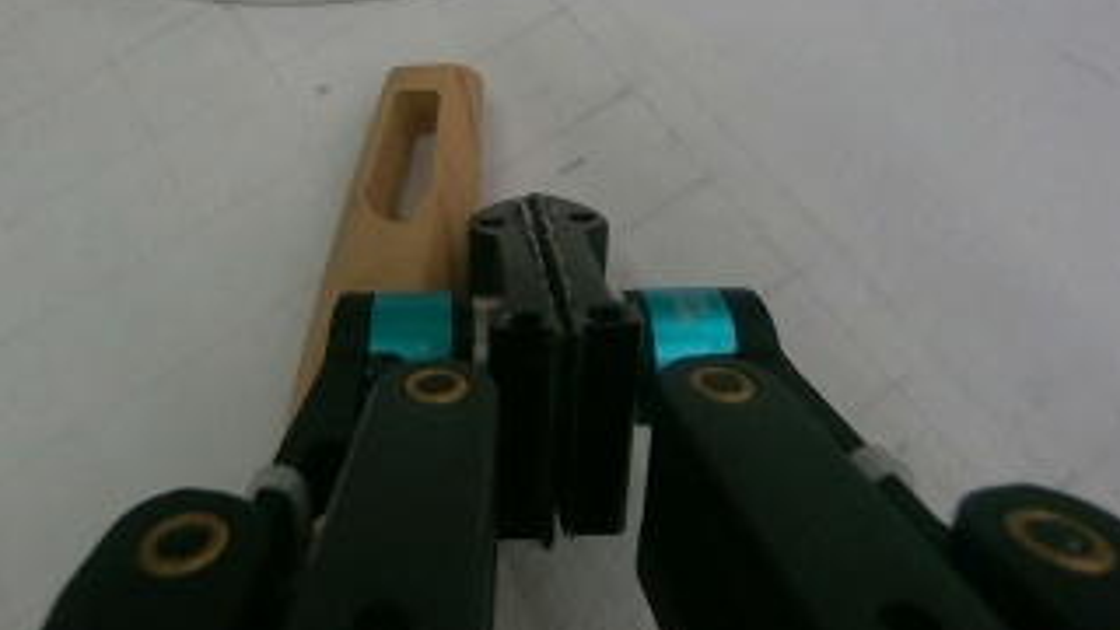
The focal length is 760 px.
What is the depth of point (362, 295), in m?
0.082
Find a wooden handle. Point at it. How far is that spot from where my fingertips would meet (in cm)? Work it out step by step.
Where the fingertips would meet: pixel (511, 278), depth ≈ 11.2 cm
Wooden handle: pixel (390, 190), depth ≈ 10.3 cm
Forward = object depth - fingertip depth = 10.3 - 11.2 = -0.9 cm
Right of the fingertips ≈ -1.7 cm
Down from the fingertips ≈ -1.2 cm
Distance = √(forward² + right² + down²) = √((-0.9)² + (-1.7)² + (-1.2)²) = 2.3 cm
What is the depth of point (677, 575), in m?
0.067
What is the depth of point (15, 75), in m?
0.137
